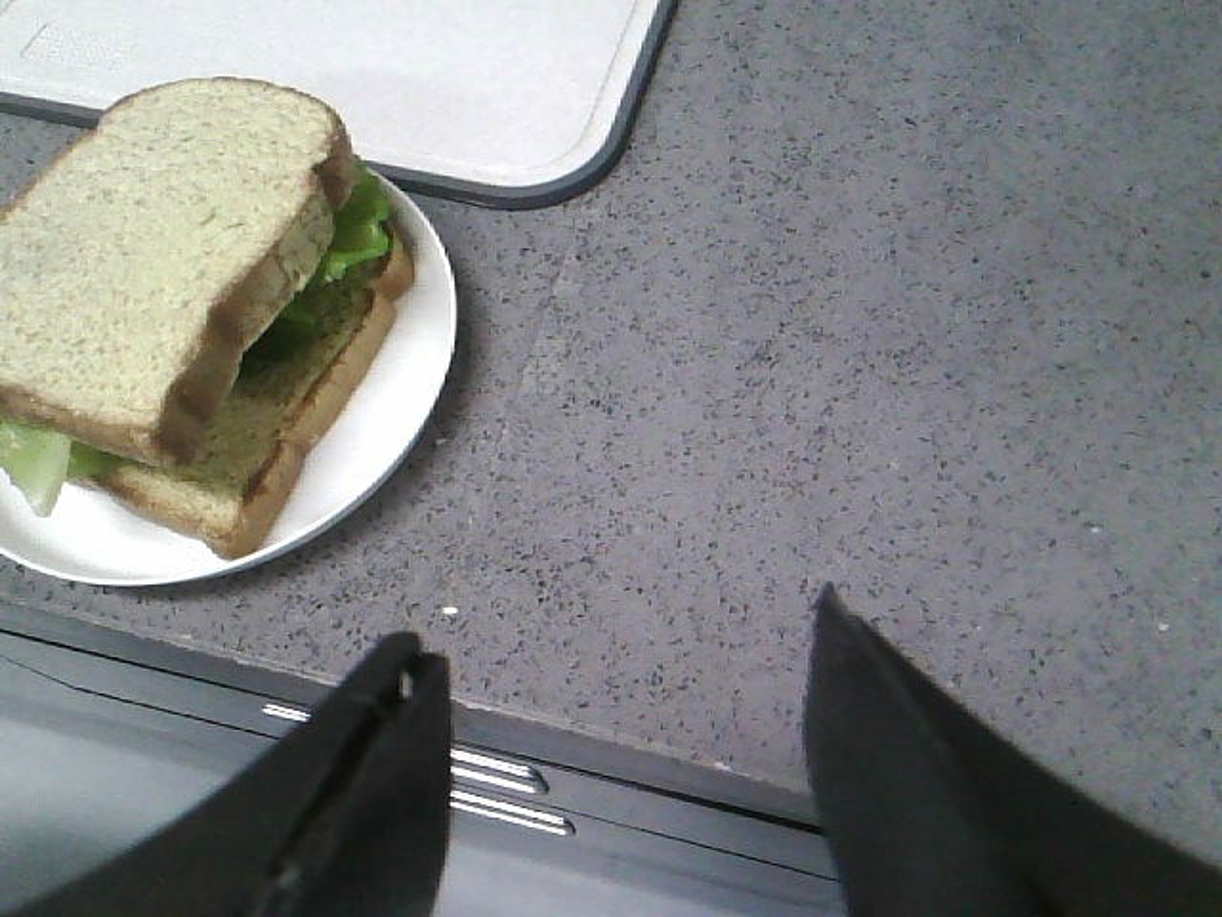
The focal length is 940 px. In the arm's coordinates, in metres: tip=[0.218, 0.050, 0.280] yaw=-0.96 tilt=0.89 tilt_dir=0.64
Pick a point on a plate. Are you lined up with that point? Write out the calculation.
Plate: pixel (96, 543)
Going straight down, the gripper lands at: (660, 864)
Gap right in the picture ≈ -0.181 m
Gap up in the picture ≈ 0.100 m
Picture right, in the arm's axes = (cos(yaw), sin(yaw)) = (cos(-0.96), sin(-0.96)) = (0.574, -0.819)
Picture up, in the arm's axes = (-sin(yaw), cos(yaw)) = (0.819, 0.574)
Move = gap right · picture right + gap up · picture up = -0.181 · (0.574, -0.819) + 0.100 · (0.819, 0.574) = (-0.022, 0.206) m
Goal = tip + move = (0.218, 0.050) + (-0.022, 0.206) = (0.196, 0.256) m
Distance to move = √((-0.022)² + 0.206²) = 0.207 m
Lined up (within 0.02 m)? 0.207 ≥ 0.02, so no
